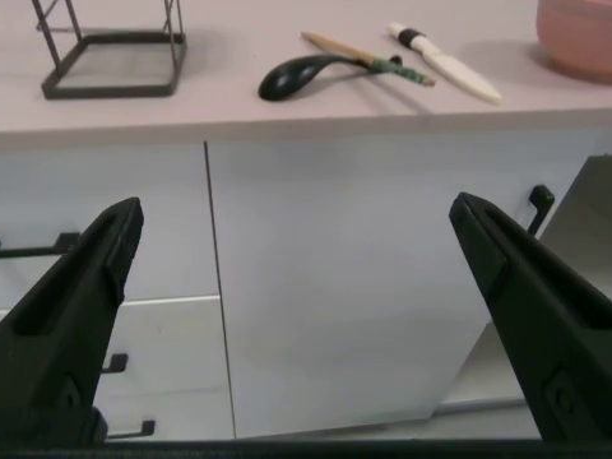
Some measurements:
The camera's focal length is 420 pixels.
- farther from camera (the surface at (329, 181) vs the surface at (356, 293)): surface at (356, 293)
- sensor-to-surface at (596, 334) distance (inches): 3.3
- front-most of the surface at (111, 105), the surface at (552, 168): surface at (111, 105)
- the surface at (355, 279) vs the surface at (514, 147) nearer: surface at (514, 147)
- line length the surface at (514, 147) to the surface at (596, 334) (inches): 15.1
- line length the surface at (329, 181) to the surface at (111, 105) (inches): 8.3
